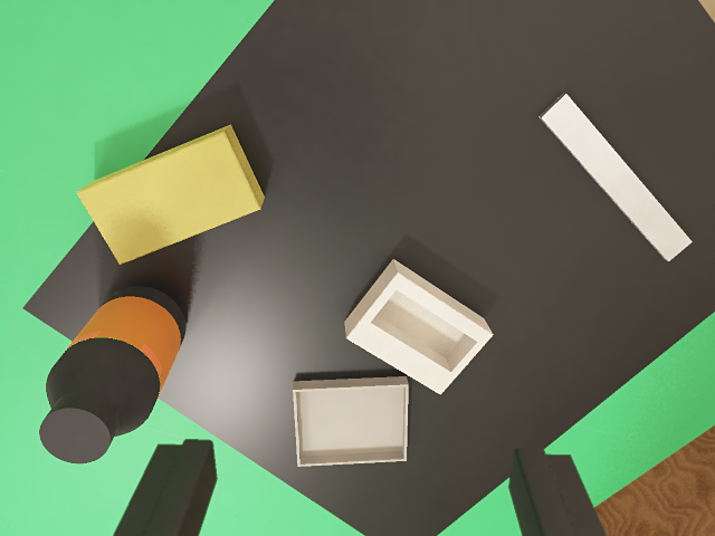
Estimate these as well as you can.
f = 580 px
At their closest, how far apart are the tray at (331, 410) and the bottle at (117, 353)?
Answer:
7 centimetres
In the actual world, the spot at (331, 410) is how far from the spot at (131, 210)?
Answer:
18 centimetres
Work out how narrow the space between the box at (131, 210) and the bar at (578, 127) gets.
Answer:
16 centimetres
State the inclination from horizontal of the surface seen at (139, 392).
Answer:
59 deg
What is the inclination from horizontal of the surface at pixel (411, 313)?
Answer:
0 deg
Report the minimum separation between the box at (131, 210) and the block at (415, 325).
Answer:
8 centimetres
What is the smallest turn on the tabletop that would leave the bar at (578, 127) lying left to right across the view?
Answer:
44 deg
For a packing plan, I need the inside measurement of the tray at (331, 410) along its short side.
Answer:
6 centimetres
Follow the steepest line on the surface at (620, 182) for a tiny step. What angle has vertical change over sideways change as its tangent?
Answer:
0 deg
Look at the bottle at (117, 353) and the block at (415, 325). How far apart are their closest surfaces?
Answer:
10 centimetres
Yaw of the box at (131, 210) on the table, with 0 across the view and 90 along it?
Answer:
21 deg
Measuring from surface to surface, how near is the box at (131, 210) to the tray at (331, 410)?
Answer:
12 centimetres
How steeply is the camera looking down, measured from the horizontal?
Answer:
68 deg
